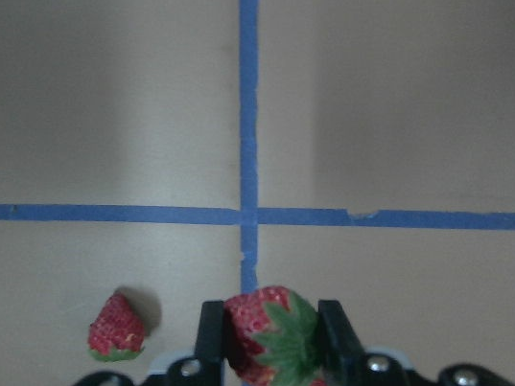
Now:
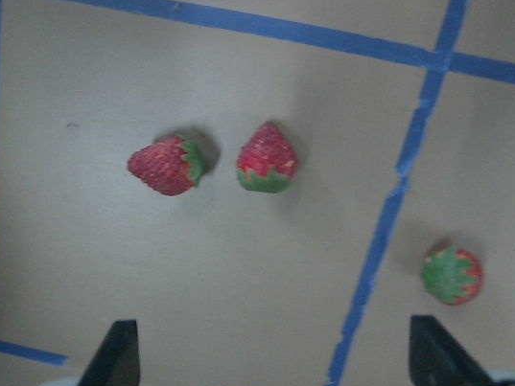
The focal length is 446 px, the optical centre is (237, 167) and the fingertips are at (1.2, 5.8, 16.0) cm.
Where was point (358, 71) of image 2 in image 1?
[181, 237]
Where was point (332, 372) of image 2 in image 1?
out of view
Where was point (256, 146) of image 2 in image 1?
[98, 325]
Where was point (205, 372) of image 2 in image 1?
out of view
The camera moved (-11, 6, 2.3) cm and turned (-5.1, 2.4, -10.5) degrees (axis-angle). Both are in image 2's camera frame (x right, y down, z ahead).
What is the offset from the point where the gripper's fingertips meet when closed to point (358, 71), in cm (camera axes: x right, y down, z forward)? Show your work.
In image 1: (181, 237)
Lens distortion: small
Without the rotation = (181, 237) rotated by (5.1, -2.4, 10.5) degrees = (154, 184)
Disparity in x = 154 - 358 = -204 px
Pixels from centre = 154 - 237 = -83 px
Depth = (focal length · move right - pixels from centre · move ahead) / disparity = (446 · (-11) - (-83) · 2.3) / (-204) = (-4906 - (-190.9)) / (-204) = -4715.1 / (-204) = 23.1 cm
Right of the camera = (x - centre x) · depth / focal length = (358 - 237) · 23.1 / 446 = 6.3 cm
Down from the camera = (y - centre y) · depth / focal length = (71 - 167) · 23.1 / 446 = -5.0 cm
Offset = (right, down, depth) - fingertips = (6.3, -5.0, 23.1) - (1.2, 5.8, 16.0) = (5.1, -10.8, 7.1) cm
Between the fingers? no
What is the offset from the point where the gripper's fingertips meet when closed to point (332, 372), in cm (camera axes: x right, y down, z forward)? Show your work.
In image 1: out of view, so can't triangulate
Depth ≈ 28.5 cm
Right of the camera = (x - centre x) · depth / focal length = (332 - 237) · 28.5 / 446 = 6.1 cm
Down from the camera = (y - centre y) · depth / focal length = (372 - 167) · 28.5 / 446 = 13.1 cm
Offset = (right, down, depth) - fingertips = (6.1, 13.1, 28.5) - (1.2, 5.8, 16.0) = (4.9, 7.3, 12.5) cm
Between the fingers? no
